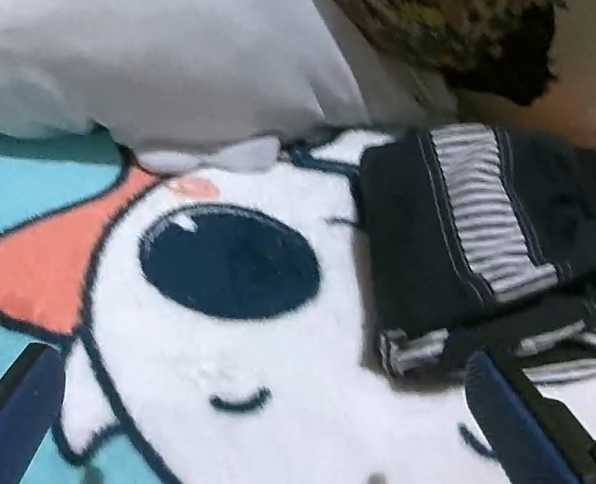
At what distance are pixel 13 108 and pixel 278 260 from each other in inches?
8.80

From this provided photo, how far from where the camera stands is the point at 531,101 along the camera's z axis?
327 mm

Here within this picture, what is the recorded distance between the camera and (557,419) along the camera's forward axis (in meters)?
0.079

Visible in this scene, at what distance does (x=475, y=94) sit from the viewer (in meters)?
0.342

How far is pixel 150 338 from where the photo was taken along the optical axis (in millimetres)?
214

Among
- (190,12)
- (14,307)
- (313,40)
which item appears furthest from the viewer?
(313,40)

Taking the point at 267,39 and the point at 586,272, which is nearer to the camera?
the point at 586,272

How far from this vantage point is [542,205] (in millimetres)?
233

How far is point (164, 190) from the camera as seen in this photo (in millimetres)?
303

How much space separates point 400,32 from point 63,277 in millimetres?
273

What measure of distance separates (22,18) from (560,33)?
36.2cm

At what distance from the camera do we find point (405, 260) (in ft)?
0.706

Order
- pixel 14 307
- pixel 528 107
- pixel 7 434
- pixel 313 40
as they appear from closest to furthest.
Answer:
pixel 7 434 < pixel 14 307 < pixel 313 40 < pixel 528 107

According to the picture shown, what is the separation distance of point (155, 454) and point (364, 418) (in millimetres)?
87

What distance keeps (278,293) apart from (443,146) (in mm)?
121

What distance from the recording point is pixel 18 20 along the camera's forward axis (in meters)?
0.249

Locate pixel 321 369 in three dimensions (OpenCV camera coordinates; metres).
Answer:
(0.011, 0.057, 0.210)

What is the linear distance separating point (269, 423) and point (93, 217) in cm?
17.3

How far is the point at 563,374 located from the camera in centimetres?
20.2

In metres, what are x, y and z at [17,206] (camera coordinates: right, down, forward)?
(-0.187, -0.021, 0.278)

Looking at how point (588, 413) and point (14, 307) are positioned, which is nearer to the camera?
point (588, 413)

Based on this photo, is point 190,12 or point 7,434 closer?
point 7,434

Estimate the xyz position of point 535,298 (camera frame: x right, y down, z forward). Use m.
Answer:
(0.107, 0.027, 0.195)
